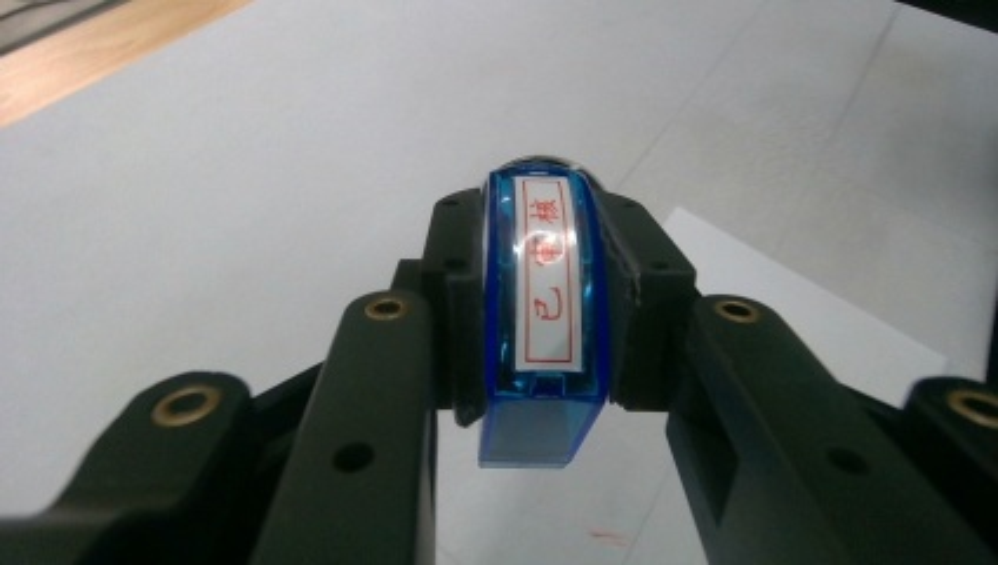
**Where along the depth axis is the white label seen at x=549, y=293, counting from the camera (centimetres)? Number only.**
9.8

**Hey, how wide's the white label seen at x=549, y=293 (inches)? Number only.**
0.5

